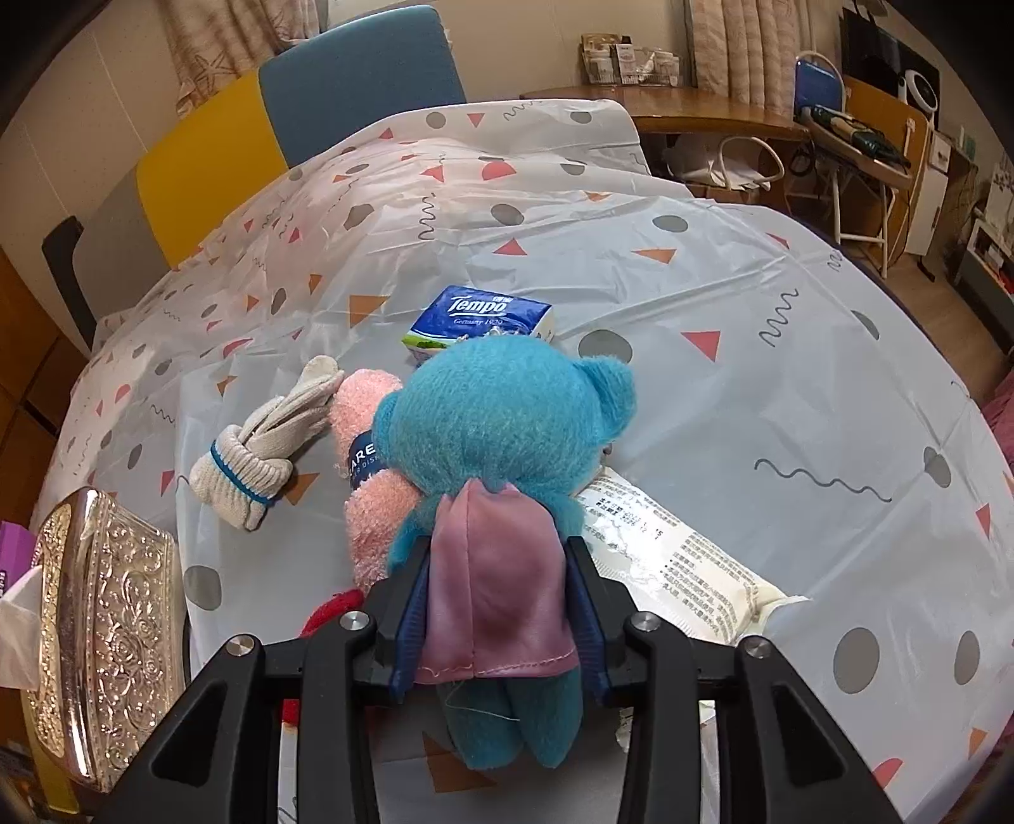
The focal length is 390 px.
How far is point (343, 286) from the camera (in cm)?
26.3
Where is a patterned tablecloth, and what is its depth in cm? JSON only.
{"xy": [761, 284], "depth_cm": 21.8}
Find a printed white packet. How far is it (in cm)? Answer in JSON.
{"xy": [671, 545], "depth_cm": 12.5}
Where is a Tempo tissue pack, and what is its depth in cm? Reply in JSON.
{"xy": [481, 317], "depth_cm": 20.8}
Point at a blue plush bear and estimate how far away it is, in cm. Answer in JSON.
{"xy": [500, 431], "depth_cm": 11.1}
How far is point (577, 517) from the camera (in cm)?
12.2
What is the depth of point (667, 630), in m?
0.071
